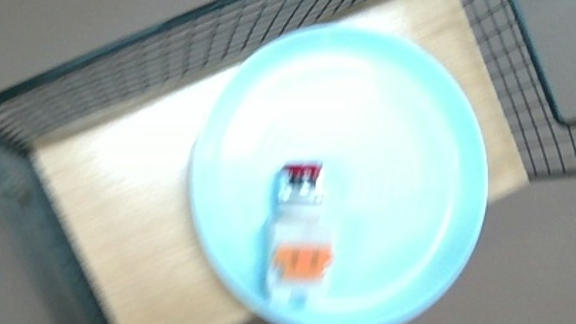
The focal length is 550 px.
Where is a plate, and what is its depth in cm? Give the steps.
Position in the image: (354, 100)
Edges: (269, 320), (414, 44)
Size in the image = √((414 - 269)² + (320 - 44)²) = 312 px
Physical size ≈ 18.7 cm
Depth = focal length · physical size / size in the image = 550 · 18.7 / 312 = 33.0 cm
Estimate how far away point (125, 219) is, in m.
0.330
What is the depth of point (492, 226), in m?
0.539
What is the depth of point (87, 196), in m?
0.326
